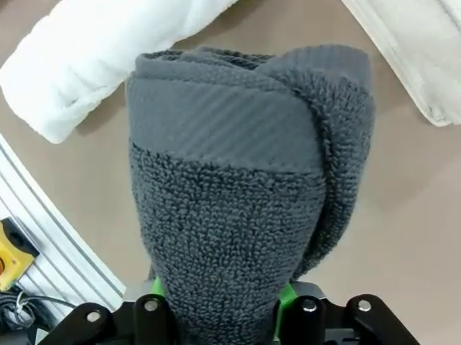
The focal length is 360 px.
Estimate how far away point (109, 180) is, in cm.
31.6
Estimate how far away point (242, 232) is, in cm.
9.6
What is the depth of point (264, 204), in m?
0.093
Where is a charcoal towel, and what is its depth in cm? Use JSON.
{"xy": [250, 145], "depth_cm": 8.8}
